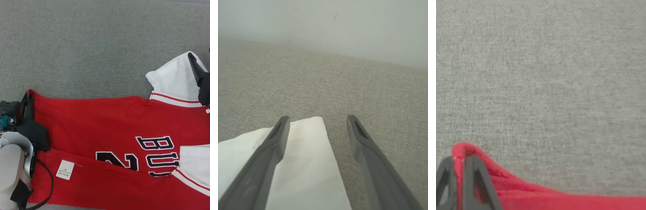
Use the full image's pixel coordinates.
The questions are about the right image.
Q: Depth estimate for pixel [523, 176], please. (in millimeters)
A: 115 mm
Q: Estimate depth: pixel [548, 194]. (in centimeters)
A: 11.2 cm
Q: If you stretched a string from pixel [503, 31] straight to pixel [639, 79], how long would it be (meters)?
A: 0.078 m
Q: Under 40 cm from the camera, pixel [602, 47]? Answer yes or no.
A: Yes
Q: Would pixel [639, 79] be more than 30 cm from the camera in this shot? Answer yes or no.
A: No
